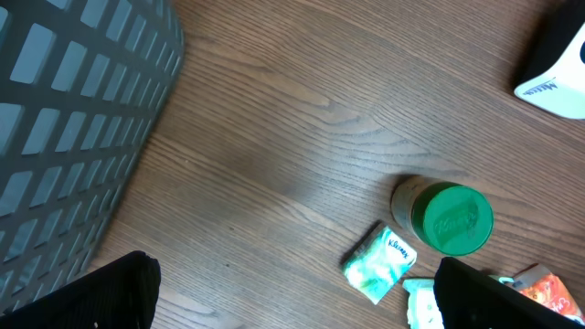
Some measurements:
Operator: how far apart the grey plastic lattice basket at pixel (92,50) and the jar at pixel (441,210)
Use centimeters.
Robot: About 28cm.
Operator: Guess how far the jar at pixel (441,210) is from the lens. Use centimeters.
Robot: About 26cm.
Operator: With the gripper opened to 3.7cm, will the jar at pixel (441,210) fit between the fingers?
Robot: No.
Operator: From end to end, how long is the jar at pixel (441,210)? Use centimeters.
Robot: About 10cm.
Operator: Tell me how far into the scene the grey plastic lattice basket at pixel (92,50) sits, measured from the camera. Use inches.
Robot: About 6in.
